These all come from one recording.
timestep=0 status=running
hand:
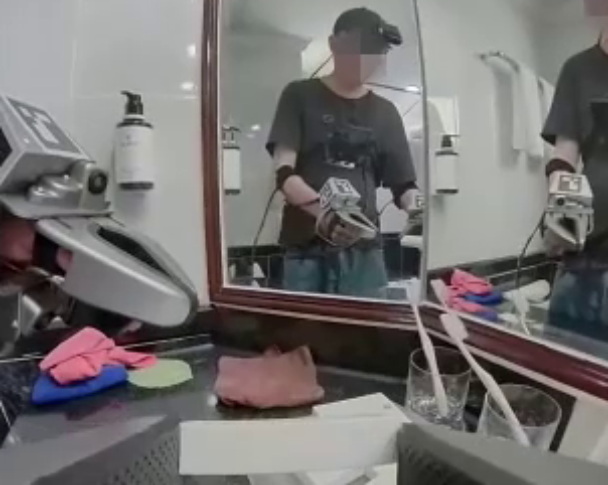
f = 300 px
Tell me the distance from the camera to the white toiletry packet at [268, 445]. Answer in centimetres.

about 9.5cm

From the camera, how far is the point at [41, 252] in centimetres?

about 14.6cm

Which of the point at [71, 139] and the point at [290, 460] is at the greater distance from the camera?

the point at [71, 139]

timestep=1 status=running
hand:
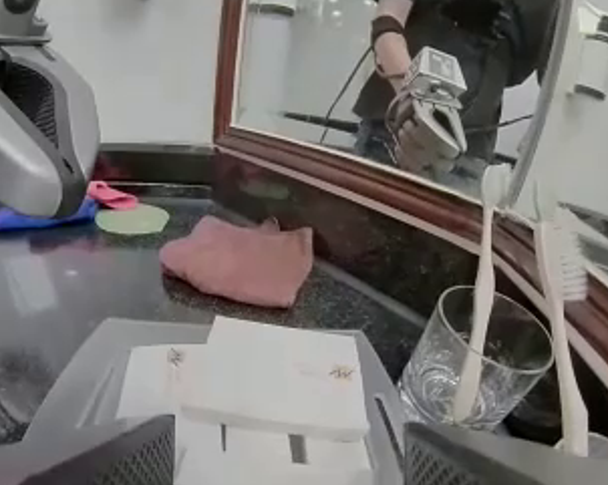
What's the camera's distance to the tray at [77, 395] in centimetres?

about 12.7cm

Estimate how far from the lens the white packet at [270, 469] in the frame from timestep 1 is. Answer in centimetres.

about 10.8cm

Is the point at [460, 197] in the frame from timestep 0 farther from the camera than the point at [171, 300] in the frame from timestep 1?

yes

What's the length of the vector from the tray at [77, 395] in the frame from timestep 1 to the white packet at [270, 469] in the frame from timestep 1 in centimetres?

about 11.2cm

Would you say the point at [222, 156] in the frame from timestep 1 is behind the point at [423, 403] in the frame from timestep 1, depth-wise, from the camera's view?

yes

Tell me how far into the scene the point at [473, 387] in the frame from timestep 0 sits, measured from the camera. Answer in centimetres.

about 36.4cm

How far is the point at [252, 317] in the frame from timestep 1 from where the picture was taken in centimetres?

about 27.0cm

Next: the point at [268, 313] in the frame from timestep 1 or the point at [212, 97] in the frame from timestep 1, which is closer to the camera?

the point at [268, 313] in the frame from timestep 1

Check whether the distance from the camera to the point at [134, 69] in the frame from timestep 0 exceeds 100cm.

no

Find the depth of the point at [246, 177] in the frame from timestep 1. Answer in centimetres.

about 42.4cm

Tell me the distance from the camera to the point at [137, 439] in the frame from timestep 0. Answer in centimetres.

about 7.3cm

